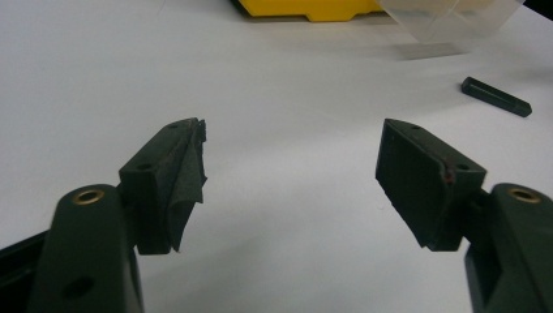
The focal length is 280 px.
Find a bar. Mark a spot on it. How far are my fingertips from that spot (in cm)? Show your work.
Where the fingertips would meet: at (289, 144), depth ≈ 10.8 cm
Bar: at (496, 97), depth ≈ 25.4 cm
Forward = object depth - fingertip depth = 25.4 - 10.8 = 14.6 cm
Right of the fingertips ≈ 19.4 cm
Down from the fingertips ≈ -4.9 cm
Total distance = √(forward² + right² + down²) = √(14.6² + 19.4² + (-4.9)²) = 24.8 cm
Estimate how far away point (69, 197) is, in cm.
6.8
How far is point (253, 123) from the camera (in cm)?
17.8
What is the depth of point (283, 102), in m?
0.197
